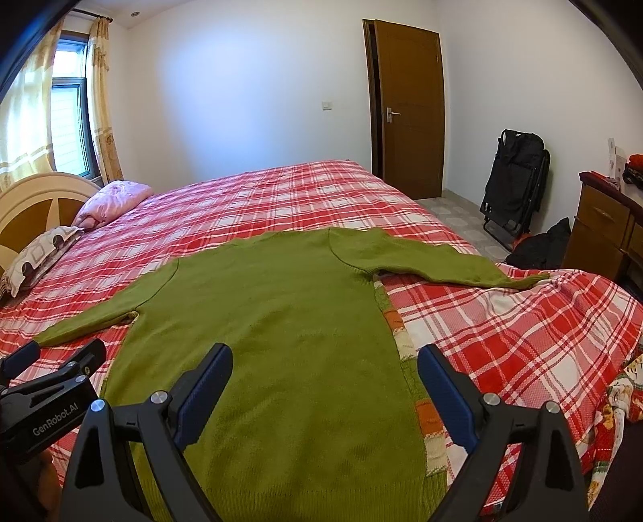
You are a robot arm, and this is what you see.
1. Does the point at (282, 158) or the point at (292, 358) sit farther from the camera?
the point at (282, 158)
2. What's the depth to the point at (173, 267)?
43.3 cm
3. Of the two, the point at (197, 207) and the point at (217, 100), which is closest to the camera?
the point at (197, 207)
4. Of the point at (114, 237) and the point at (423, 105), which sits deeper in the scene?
the point at (423, 105)
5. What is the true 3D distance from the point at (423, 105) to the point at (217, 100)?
193.6 cm
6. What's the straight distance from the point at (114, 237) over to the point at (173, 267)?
58.5 cm
